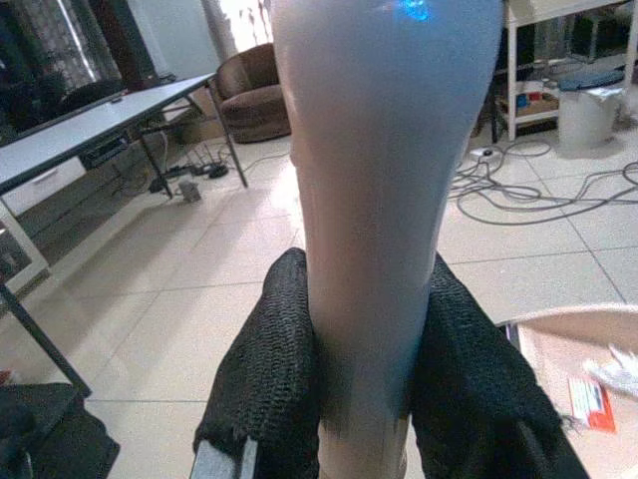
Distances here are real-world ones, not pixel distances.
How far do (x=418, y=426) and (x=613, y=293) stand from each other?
1271mm

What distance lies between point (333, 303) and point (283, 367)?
0.039 ft

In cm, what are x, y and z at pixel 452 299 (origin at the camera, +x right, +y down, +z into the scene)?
(2.2, 1.0, 7.0)

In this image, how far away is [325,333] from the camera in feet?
0.212

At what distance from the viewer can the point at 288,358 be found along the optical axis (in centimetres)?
6.2

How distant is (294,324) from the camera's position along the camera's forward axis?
6.6 centimetres

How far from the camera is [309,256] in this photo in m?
0.062

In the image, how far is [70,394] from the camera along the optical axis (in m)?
0.969

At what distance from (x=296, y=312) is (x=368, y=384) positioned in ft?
0.054

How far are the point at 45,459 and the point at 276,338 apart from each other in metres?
1.092

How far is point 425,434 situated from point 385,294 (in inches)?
1.01

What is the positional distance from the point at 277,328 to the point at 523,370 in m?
0.043

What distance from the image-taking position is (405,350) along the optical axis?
0.214 ft

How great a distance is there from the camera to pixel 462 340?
6.1cm

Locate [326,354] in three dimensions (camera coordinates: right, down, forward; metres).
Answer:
(0.001, 0.018, 0.066)

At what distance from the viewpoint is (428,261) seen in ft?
0.212

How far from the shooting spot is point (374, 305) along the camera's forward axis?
0.202ft

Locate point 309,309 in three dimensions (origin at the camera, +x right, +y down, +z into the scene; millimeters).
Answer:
(-2, 11, 68)
